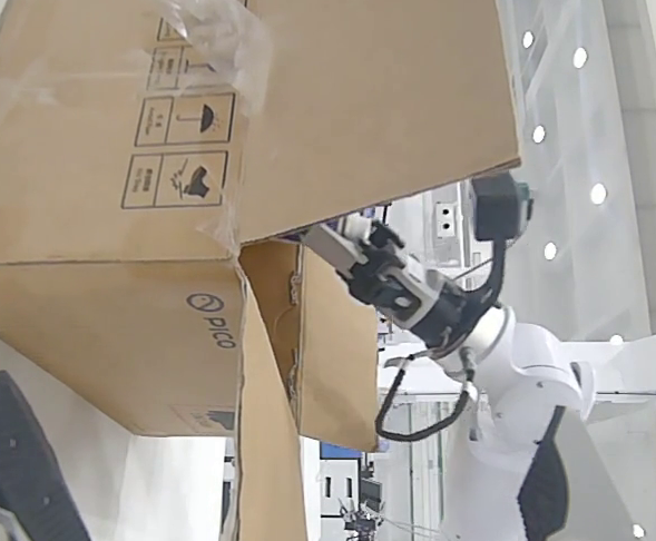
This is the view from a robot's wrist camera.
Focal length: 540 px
distance camera to the surface at (x=380, y=117) = 25.4 cm
viewer distance to the surface at (x=164, y=491) = 57.1 cm
depth reading for the surface at (x=159, y=426) = 46.7 cm
the surface at (x=271, y=214) ↔ the surface at (x=380, y=117) distance = 6.3 cm
shallower of the surface at (x=262, y=247) and the surface at (x=496, y=471) = the surface at (x=496, y=471)
d(the surface at (x=262, y=247), the surface at (x=496, y=471)) = 33.6 cm
